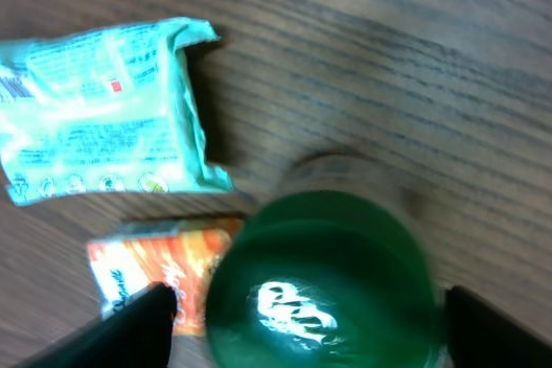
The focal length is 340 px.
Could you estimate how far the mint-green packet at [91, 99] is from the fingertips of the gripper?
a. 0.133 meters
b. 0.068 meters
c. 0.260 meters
a
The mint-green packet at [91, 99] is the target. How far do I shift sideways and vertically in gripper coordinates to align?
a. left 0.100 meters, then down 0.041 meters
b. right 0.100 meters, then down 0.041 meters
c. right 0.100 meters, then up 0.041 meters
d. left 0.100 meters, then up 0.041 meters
d
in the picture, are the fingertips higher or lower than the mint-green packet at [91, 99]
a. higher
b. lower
b
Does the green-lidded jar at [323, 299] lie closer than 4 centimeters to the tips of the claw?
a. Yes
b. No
a
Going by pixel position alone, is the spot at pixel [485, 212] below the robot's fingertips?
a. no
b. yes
a
